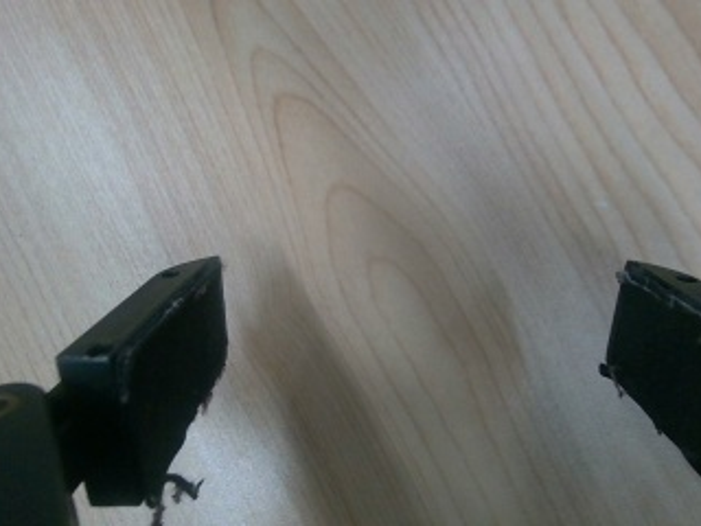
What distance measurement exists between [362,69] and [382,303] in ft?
0.216

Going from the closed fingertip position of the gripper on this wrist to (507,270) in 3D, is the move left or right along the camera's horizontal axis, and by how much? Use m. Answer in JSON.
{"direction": "right", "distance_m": 0.029}

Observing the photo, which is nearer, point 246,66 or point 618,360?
point 618,360

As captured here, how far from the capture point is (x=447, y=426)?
0.121 m

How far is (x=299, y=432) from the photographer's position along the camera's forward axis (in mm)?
120

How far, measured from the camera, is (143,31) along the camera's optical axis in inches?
5.31

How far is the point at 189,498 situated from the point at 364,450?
0.146 ft

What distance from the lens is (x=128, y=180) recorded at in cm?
12.9

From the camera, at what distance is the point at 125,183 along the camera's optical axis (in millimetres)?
129

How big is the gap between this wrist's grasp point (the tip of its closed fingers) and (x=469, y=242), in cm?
2.7

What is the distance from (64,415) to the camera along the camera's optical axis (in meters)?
0.062

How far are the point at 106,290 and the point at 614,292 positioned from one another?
13.4cm

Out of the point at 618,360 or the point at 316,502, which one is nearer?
the point at 618,360

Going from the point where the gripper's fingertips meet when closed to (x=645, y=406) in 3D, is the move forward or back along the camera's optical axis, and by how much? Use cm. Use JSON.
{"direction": "back", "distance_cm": 2.8}

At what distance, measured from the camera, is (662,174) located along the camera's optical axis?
130 mm

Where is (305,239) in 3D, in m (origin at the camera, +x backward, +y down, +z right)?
(-0.127, -0.006, -0.012)

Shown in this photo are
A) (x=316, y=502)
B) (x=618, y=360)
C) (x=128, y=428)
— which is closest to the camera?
(x=128, y=428)

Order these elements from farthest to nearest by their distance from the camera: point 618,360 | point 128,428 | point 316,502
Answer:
point 316,502 > point 618,360 > point 128,428

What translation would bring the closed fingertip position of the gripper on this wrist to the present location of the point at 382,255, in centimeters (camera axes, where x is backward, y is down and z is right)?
(-1.5, -0.8, -0.5)

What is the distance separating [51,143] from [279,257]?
0.226ft

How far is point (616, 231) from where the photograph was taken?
0.418 ft

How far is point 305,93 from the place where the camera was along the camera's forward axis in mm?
132

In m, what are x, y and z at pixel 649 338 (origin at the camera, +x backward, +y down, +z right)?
(-0.082, 0.013, 0.053)

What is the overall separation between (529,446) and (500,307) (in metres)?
0.036

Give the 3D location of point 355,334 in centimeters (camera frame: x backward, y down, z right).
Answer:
(-12.4, 1.8, 0.2)

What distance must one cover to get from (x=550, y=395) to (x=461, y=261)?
0.137 feet
